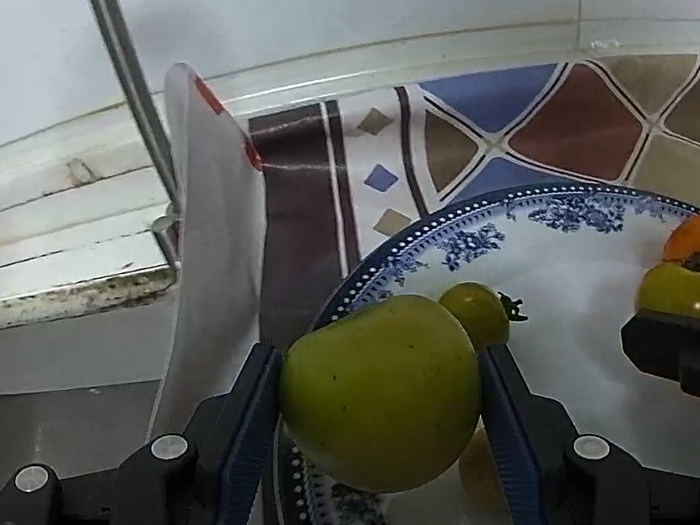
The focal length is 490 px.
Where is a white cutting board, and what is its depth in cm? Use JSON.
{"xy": [214, 248], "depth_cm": 17.3}
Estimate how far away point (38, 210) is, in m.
0.254
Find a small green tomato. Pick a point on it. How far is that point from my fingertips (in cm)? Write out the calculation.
Where the fingertips would meet: at (377, 358), depth ≈ 13.1 cm
Small green tomato: at (477, 315), depth ≈ 15.6 cm
Forward = object depth - fingertip depth = 15.6 - 13.1 = 2.5 cm
Right of the fingertips ≈ 3.2 cm
Down from the fingertips ≈ -0.7 cm
Distance = √(forward² + right² + down²) = √(2.5² + 3.2² + (-0.7)²) = 4.1 cm
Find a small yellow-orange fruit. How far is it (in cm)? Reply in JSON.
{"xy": [477, 474], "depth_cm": 12.4}
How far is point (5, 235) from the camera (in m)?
0.255
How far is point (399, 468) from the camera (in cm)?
9.6
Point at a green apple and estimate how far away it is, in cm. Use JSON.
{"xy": [381, 391], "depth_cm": 9.5}
